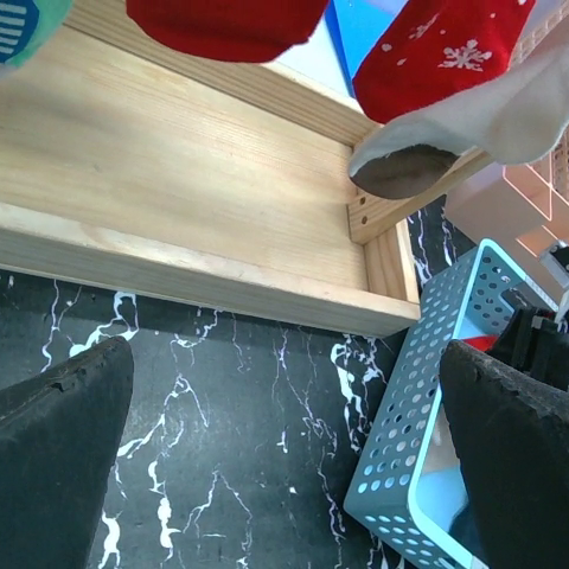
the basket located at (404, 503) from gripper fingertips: 22.4 cm.
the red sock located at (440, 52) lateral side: Right.
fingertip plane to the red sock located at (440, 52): 16.1 cm.
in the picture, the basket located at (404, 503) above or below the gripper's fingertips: Below.
